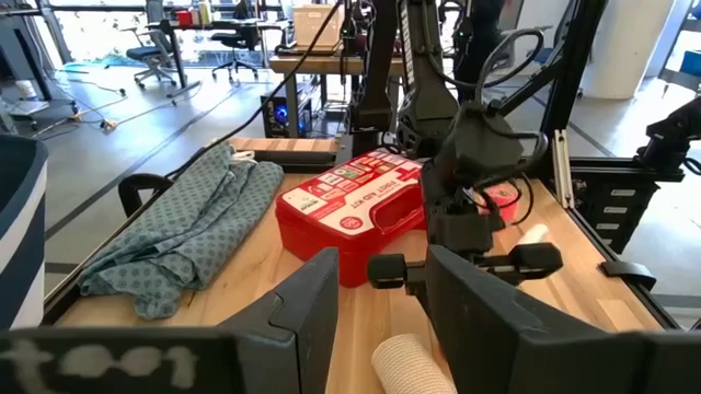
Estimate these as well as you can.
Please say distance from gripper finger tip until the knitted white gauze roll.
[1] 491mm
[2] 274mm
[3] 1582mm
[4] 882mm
2

